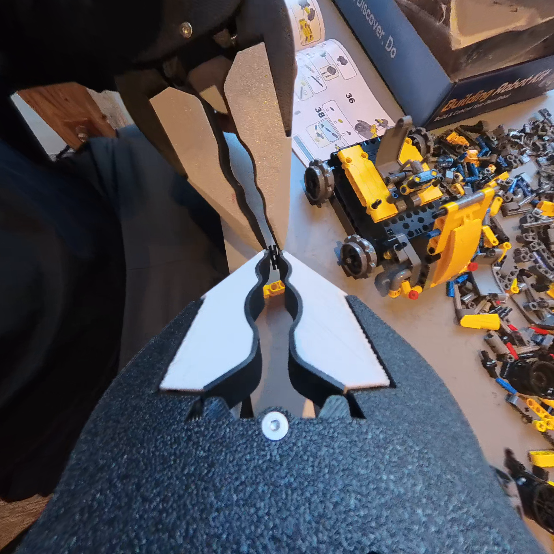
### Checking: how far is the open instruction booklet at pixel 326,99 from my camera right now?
roughly 0.265m

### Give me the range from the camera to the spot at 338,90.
roughly 0.268m

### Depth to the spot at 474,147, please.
roughly 0.269m

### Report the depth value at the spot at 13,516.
roughly 0.657m

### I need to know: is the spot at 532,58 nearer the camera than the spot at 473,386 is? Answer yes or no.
no

